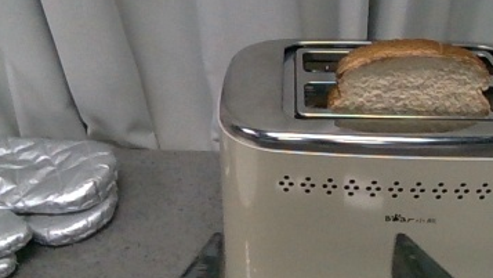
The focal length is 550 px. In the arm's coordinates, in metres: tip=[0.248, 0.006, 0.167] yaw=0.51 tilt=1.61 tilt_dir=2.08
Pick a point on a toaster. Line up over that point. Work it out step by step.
Toaster: at (323, 186)
Going straight down, the gripper lands: below the picture
Error right in the picture ≈ 0.031 m
Error up in the picture ≈ 0.204 m
Picture right, in the arm's axes = (cos(yaw), sin(yaw)) = (cos(0.51), sin(0.51)) = (0.873, 0.488)
Picture up, in the arm's axes = (-sin(yaw), cos(yaw)) = (-0.488, 0.873)
Move = error right · picture right + error up · picture up = 0.031 · (0.873, 0.488) + 0.204 · (-0.488, 0.873) = (-0.072, 0.193) m
Target = tip + move = (0.248, 0.006) + (-0.072, 0.193) = (0.176, 0.199) m
Length of the move = √((-0.072)² + 0.193²) = 0.206 m
Lined up to begin with (within 0.02 m)? 0.206 ≥ 0.02, so no
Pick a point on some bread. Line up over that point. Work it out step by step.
Bread: at (397, 76)
Going straight down, the gripper lands: below the picture
Error right in the picture ≈ 0.076 m
Error up in the picture ≈ 0.229 m
Picture right, in the arm's axes = (cos(yaw), sin(yaw)) = (cos(0.51), sin(0.51)) = (0.873, 0.488)
Picture up, in the arm's axes = (-sin(yaw), cos(yaw)) = (-0.488, 0.873)
Move = error right · picture right + error up · picture up = 0.076 · (0.873, 0.488) + 0.229 · (-0.488, 0.873) = (-0.045, 0.237) m
Target = tip + move = (0.248, 0.006) + (-0.045, 0.237) = (0.203, 0.243) m
Length of the move = √((-0.045)² + 0.237²) = 0.241 m
Lined up to begin with (within 0.02 m)? 0.241 ≥ 0.02, so no
